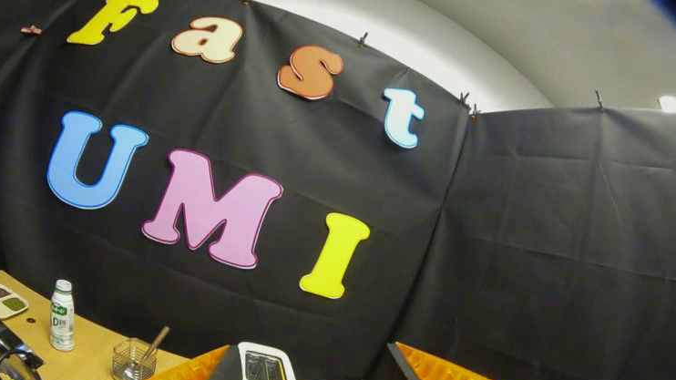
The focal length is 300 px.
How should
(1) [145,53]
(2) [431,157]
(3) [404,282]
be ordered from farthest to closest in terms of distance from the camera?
(2) [431,157] > (3) [404,282] > (1) [145,53]

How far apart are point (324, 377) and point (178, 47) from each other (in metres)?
1.482

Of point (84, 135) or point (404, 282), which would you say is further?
point (404, 282)

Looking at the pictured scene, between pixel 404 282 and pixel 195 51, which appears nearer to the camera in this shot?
pixel 195 51

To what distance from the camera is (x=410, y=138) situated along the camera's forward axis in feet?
4.092

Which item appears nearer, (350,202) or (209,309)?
(209,309)

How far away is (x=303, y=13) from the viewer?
1216 mm

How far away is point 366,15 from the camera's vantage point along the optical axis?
146.6 cm

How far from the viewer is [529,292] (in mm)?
791

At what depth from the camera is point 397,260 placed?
1085 millimetres

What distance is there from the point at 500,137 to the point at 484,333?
102.8cm

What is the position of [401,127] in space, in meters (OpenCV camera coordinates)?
(0.275, -0.311, 1.235)

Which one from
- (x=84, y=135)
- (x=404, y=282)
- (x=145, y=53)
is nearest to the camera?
(x=84, y=135)

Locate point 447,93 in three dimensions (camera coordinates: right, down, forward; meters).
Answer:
(0.611, -0.614, 1.480)

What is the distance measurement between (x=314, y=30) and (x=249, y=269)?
114.5cm

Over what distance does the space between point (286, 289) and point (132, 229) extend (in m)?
0.538

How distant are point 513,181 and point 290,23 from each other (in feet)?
4.001

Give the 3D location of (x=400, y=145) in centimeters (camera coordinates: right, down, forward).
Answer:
(26.3, -21.5, 121.3)

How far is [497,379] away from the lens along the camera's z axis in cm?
65.6

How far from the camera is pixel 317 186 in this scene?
100.1cm

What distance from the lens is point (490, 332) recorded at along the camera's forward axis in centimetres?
79.4

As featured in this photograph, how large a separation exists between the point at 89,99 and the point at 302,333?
1152mm

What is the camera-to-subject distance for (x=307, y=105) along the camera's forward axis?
41.77 inches
